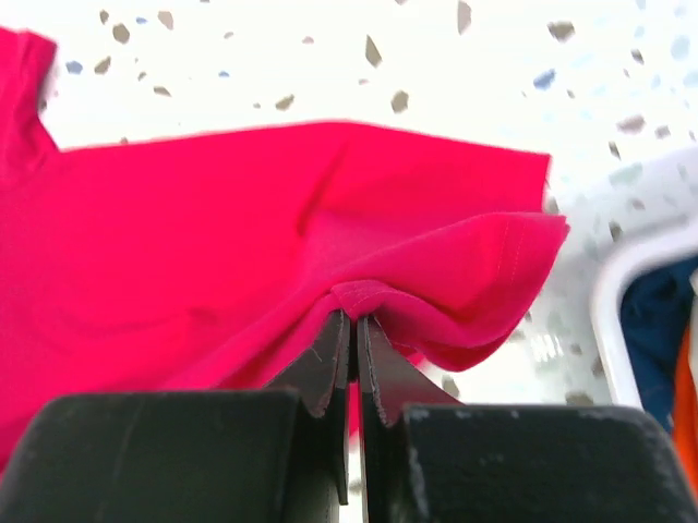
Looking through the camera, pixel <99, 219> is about 35.4 cm away.
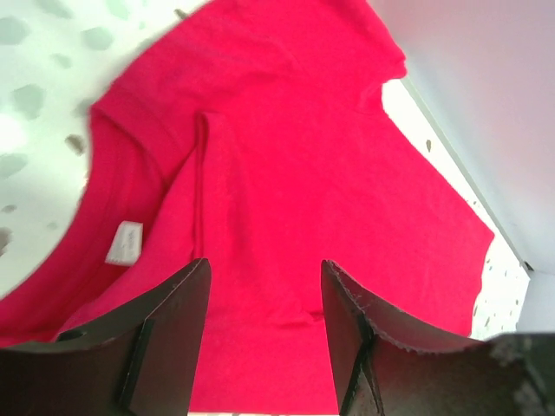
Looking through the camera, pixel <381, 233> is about 41.5 cm away.
